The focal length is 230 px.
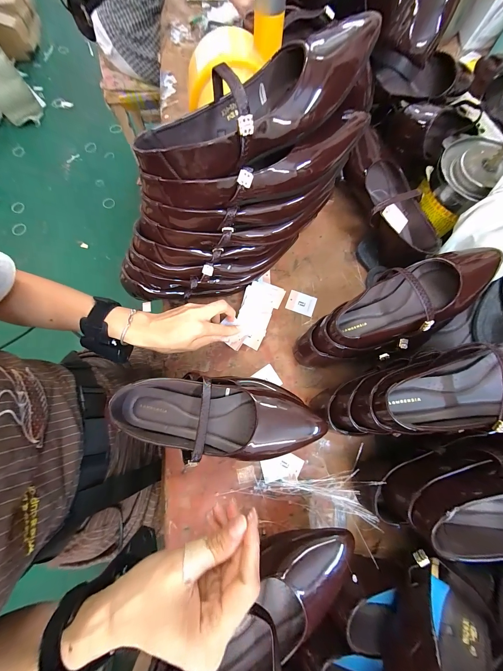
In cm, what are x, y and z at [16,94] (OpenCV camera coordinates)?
(-131.7, -135.4, 131.5)

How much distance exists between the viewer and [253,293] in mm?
408

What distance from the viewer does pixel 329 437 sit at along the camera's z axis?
375mm

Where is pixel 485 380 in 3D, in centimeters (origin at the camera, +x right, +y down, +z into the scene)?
(28.2, 5.4, 28.2)

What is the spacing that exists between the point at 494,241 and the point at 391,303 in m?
0.192

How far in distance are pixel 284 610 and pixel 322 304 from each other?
428mm

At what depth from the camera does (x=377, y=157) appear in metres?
0.371

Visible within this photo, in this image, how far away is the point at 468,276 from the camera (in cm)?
34.6

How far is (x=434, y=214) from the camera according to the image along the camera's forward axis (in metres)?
0.409

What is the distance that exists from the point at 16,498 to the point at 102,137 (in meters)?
1.916

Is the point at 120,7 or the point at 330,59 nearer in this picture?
the point at 330,59

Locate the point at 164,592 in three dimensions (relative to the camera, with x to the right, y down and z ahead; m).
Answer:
(-0.061, 0.181, 0.165)

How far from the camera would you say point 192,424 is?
309mm

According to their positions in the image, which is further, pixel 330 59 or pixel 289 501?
pixel 289 501

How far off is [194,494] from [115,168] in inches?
69.68

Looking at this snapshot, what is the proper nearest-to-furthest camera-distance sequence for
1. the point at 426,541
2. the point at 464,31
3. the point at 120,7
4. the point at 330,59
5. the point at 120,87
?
the point at 330,59 < the point at 426,541 < the point at 464,31 < the point at 120,7 < the point at 120,87

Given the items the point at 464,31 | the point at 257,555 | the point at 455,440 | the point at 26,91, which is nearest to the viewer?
the point at 257,555

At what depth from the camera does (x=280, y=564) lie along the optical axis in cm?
27.0

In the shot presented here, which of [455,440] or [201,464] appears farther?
[201,464]

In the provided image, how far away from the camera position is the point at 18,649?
18.7 cm

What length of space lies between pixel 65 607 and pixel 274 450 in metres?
0.220

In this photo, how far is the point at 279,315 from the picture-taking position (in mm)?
424

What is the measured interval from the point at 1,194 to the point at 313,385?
2.012 m
